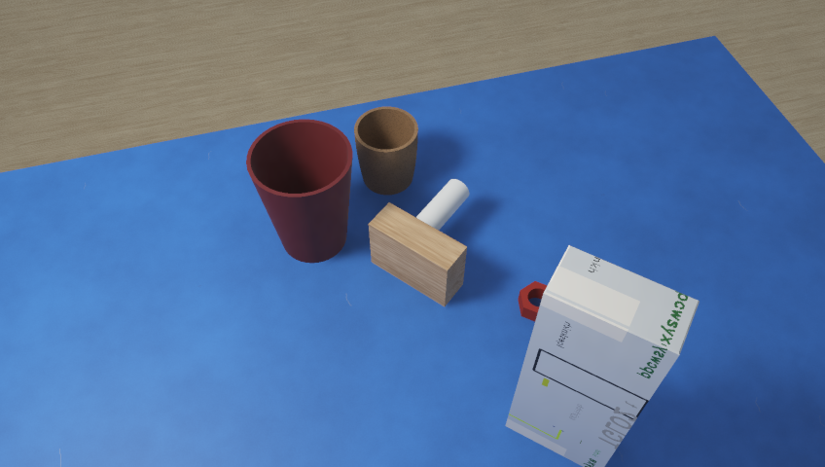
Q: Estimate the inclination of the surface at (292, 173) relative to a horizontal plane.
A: about 83 deg
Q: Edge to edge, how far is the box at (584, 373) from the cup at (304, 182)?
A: about 0.169 m
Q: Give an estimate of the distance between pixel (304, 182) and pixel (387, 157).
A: about 0.070 m
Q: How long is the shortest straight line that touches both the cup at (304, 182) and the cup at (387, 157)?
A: about 0.029 m
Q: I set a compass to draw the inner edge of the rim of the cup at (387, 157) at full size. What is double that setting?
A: about 0.046 m
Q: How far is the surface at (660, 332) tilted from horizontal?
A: about 0 deg
